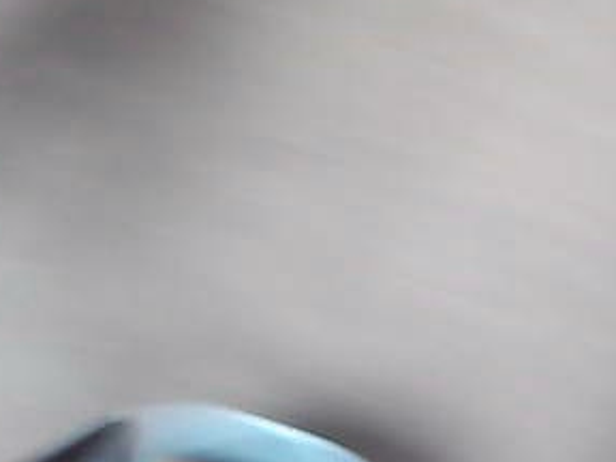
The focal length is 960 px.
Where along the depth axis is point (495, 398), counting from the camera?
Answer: approx. 13.2 inches
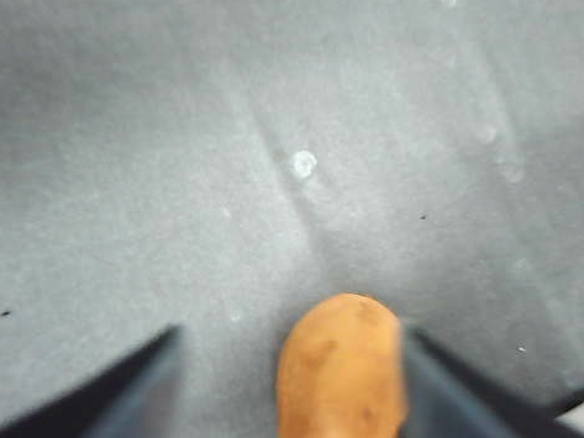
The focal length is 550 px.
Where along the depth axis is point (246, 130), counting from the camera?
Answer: approx. 12.3 inches
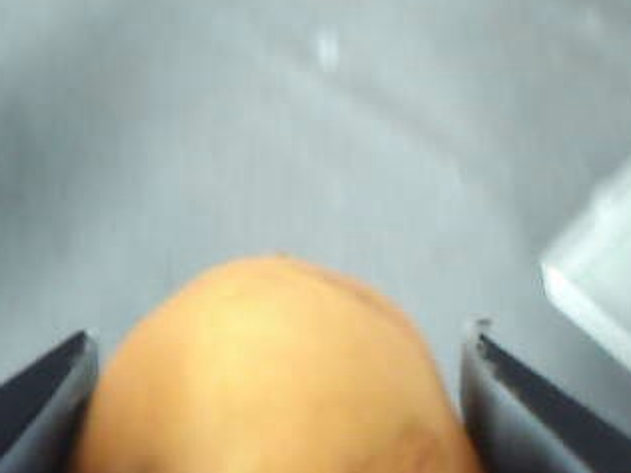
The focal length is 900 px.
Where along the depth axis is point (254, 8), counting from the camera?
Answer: approx. 21.7 inches
